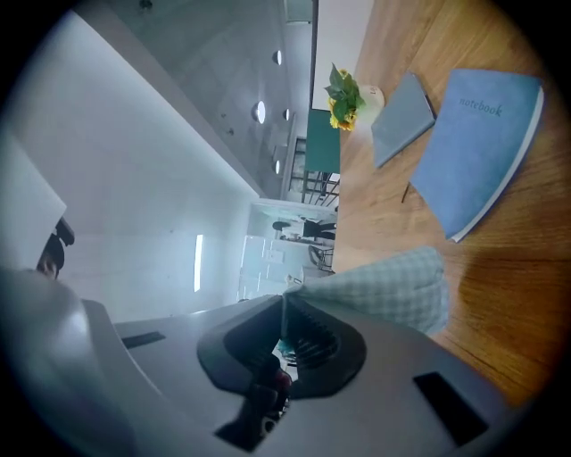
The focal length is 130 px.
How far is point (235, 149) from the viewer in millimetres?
3232

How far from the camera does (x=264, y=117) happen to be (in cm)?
265.3

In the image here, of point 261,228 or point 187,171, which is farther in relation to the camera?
point 261,228

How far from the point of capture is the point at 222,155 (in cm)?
165.2

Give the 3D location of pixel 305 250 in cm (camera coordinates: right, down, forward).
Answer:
(46.2, 50.8, 321.8)

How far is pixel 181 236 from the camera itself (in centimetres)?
230.9

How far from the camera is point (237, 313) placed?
73 millimetres

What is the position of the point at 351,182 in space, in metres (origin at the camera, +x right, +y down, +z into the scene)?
(0.285, -0.207, 0.545)

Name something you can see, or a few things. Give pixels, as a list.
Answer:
- pouch (393, 286)

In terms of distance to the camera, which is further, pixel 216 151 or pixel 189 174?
pixel 189 174

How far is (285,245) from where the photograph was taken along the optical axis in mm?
3322

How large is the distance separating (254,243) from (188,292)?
78.01 inches

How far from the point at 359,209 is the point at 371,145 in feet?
0.718

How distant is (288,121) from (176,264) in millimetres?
6481

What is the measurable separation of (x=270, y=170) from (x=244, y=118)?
7.072 ft

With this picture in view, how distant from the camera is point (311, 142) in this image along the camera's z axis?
1010 millimetres

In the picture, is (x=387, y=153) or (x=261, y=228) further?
(x=261, y=228)

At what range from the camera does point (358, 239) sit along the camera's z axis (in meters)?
0.431
